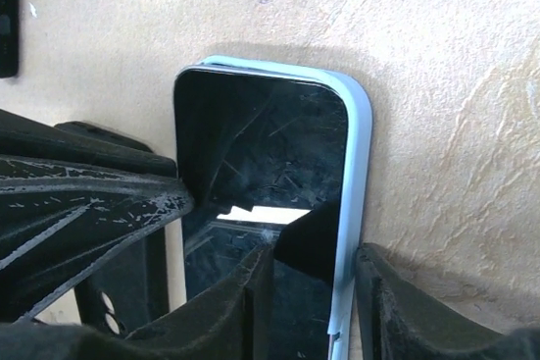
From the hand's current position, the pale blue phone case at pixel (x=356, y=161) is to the right.
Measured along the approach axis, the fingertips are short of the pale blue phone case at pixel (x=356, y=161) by 0.011 m.
